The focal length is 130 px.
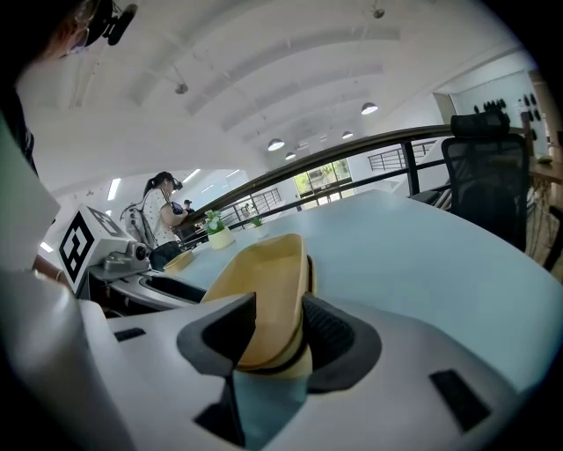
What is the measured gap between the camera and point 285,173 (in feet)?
2.406

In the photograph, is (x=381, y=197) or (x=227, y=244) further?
(x=227, y=244)

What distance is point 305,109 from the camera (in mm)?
3825

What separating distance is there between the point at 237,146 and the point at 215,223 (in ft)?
17.082

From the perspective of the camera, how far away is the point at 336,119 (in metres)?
4.618

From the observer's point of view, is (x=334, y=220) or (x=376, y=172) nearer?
(x=334, y=220)

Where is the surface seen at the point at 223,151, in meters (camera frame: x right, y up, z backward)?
(-1.777, 2.436, -3.661)

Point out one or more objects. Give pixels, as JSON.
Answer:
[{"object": "person", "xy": [163, 207]}]

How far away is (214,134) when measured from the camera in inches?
128.65

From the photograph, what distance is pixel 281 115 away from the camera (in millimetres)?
3898

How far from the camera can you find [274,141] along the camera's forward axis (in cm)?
354.5

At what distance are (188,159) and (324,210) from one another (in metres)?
3.315

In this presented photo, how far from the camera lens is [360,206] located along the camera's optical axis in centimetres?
43.8

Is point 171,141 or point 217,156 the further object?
point 217,156

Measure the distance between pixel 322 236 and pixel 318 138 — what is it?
694.4 centimetres

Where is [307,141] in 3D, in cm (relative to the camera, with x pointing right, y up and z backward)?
(136.0, 424.1, -565.9)

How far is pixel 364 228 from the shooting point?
0.291 meters

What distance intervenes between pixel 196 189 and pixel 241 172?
2259 millimetres
